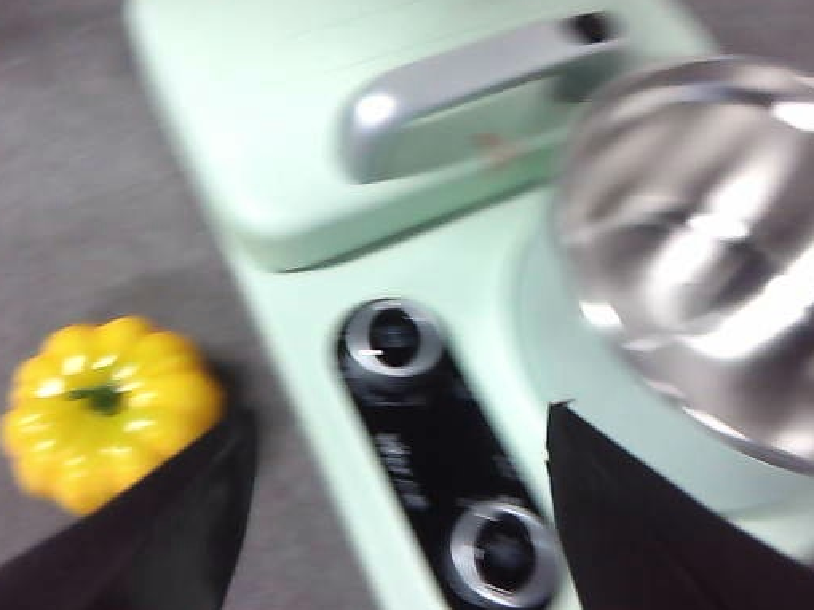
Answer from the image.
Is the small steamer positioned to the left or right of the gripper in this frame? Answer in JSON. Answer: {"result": "right"}
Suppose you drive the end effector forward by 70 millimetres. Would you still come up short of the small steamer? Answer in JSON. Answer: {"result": true}
